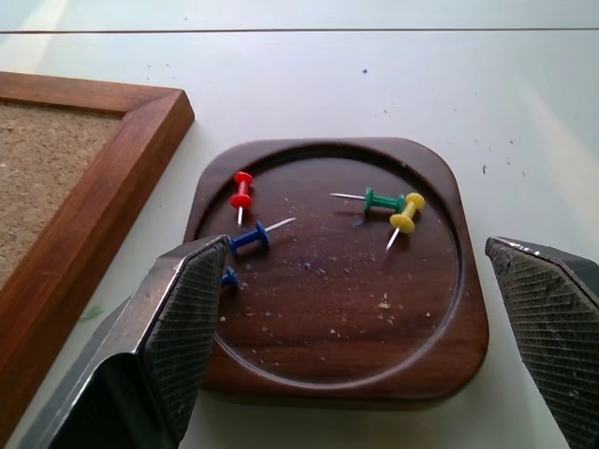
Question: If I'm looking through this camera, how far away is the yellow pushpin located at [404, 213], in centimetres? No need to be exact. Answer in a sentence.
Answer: Measured from the camera, the yellow pushpin located at [404, 213] is 13 centimetres away.

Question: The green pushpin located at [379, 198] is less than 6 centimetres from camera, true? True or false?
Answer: false

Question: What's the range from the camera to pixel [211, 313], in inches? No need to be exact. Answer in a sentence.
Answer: Along the camera's viewing axis, pixel [211, 313] is 3 inches out.

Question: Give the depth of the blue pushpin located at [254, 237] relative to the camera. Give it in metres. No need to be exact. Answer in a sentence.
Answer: Seen from the camera, the blue pushpin located at [254, 237] lies at a depth of 0.13 metres.

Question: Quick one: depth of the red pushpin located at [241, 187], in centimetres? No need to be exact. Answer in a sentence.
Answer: Measured from the camera, the red pushpin located at [241, 187] is 13 centimetres away.

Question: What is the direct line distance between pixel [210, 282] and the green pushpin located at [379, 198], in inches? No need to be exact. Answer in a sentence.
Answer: The direct distance between pixel [210, 282] and the green pushpin located at [379, 198] works out to 3 inches.

